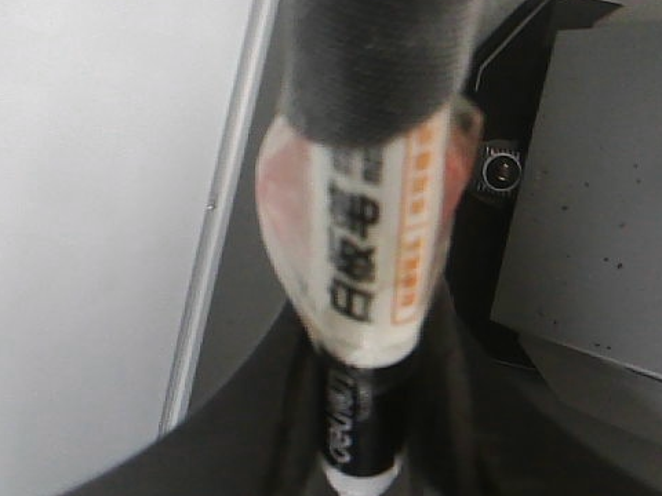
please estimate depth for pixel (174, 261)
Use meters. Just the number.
0.355
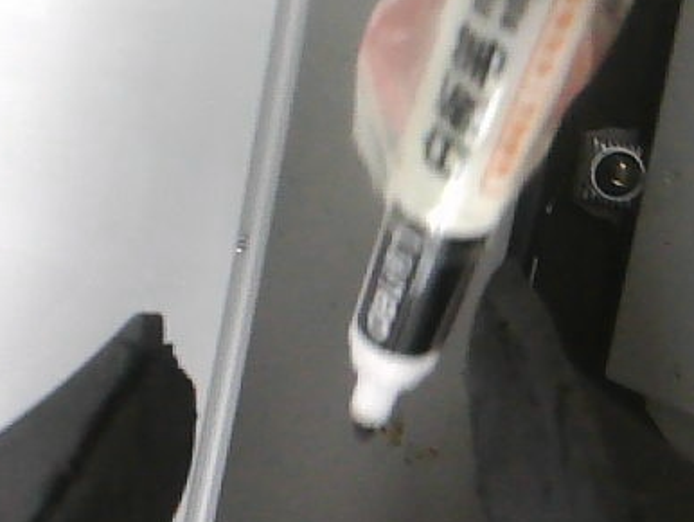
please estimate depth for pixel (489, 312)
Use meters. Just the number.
0.117
